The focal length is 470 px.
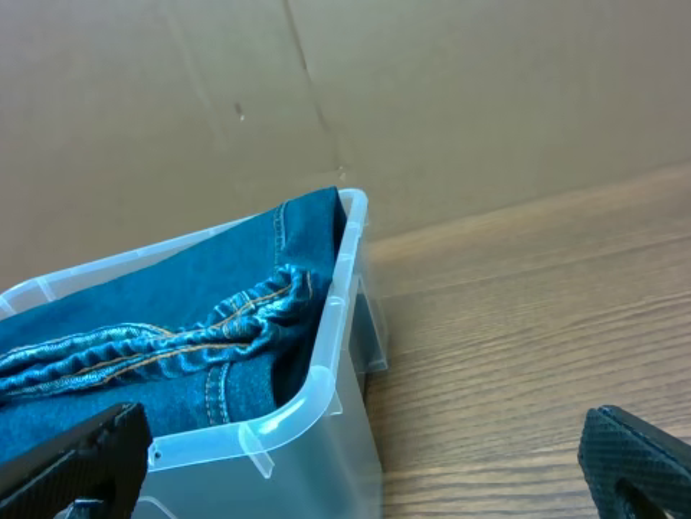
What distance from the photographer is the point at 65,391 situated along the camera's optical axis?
0.841 ft

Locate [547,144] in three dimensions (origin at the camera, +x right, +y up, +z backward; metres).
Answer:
(0.253, 0.143, -0.570)

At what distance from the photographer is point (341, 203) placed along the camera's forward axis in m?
0.387

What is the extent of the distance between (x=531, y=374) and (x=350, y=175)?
362 mm

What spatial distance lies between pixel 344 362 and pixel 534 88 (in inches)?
17.79

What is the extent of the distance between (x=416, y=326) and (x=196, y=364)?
24.9 centimetres

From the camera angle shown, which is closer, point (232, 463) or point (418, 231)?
point (232, 463)

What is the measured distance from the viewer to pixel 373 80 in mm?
560

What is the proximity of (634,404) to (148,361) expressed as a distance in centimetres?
29.2

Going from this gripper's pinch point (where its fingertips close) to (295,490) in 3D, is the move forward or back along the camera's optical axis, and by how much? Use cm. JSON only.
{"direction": "forward", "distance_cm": 11.9}

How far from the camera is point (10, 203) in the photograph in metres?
0.692

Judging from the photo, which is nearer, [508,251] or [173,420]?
[173,420]

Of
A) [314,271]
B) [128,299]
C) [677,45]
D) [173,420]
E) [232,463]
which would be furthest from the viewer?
[677,45]

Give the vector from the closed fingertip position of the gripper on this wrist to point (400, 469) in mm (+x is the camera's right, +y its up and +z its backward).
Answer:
(34, -105, -215)

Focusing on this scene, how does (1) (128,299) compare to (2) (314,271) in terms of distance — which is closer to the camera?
(2) (314,271)

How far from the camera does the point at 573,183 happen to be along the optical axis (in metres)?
0.587

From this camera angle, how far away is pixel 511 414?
316 millimetres

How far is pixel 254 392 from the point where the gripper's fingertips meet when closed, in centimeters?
13.7

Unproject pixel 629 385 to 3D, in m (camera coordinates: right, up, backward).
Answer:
(0.190, -0.084, -0.302)

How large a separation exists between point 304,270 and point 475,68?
40.0cm

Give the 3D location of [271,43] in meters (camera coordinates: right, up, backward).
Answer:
(-0.087, 0.255, -0.554)

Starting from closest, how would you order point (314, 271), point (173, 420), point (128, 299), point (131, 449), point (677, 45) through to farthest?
point (131, 449), point (173, 420), point (314, 271), point (128, 299), point (677, 45)

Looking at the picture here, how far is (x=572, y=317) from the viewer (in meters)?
0.379

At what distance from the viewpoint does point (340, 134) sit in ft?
1.950

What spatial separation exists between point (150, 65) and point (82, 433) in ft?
1.975

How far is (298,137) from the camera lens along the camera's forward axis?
0.602 m

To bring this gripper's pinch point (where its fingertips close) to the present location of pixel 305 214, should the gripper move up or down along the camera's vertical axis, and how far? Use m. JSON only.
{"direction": "up", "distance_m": 0.069}
